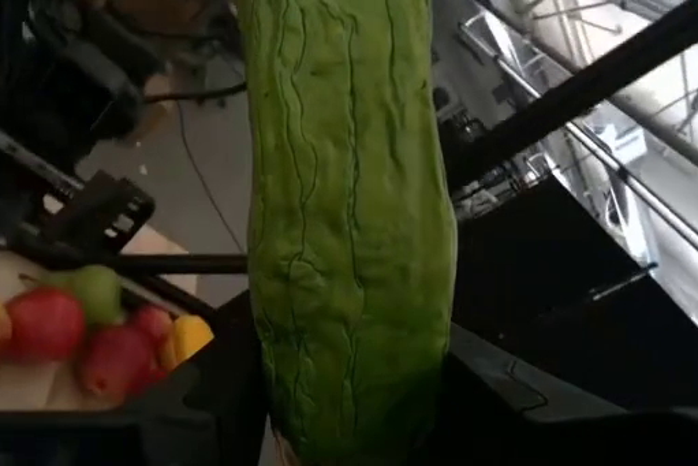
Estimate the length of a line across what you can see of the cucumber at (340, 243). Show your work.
Actual size ≈ 4.0 cm
Edge pixels: (247, 248), (456, 238)
Size in the image = √((456 - 247)² + (248 - 238)²) = 209 px
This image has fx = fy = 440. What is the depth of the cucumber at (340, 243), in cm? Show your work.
Distance = focal length × actual size / size in the image = 440 × 4.0 / 209 = 8.4 cm
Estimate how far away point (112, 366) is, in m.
0.501
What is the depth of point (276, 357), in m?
0.085
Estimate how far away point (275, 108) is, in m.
0.079
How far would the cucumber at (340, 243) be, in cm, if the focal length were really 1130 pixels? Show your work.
Distance = focal length × actual size / size in the image = 1130 × 4.0 / 209 = 21.6 cm
